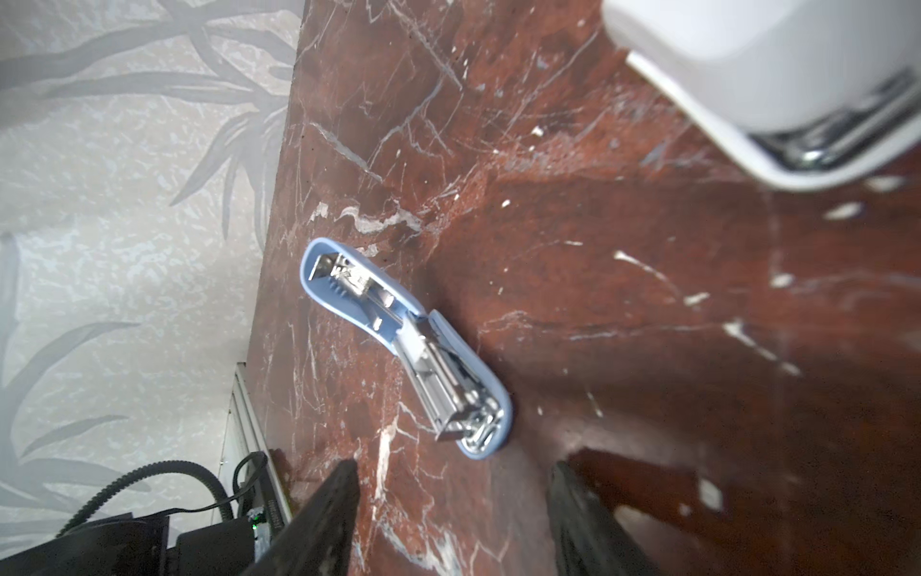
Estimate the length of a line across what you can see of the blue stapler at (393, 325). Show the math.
Actual size ≈ 11.1 cm
Edge pixels: (317, 238), (500, 446)
Apparent size = √((500 - 317)² + (446 - 238)²) = 277 px
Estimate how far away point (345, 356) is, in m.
0.22
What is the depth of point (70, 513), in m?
0.44
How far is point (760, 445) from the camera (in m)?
0.07
